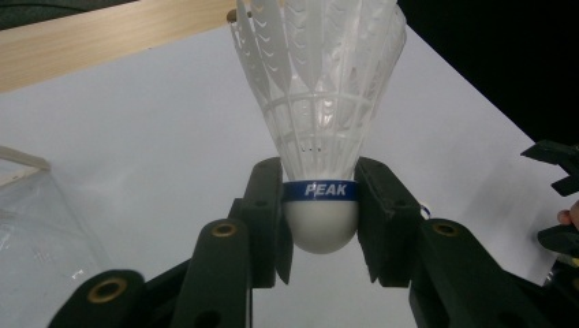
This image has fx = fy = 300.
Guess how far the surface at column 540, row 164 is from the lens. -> roughly 44.0 centimetres
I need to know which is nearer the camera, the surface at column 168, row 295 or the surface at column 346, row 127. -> the surface at column 168, row 295
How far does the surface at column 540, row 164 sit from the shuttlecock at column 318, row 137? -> roughly 50.7 centimetres
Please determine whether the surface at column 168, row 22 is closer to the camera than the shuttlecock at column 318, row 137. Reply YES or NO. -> NO
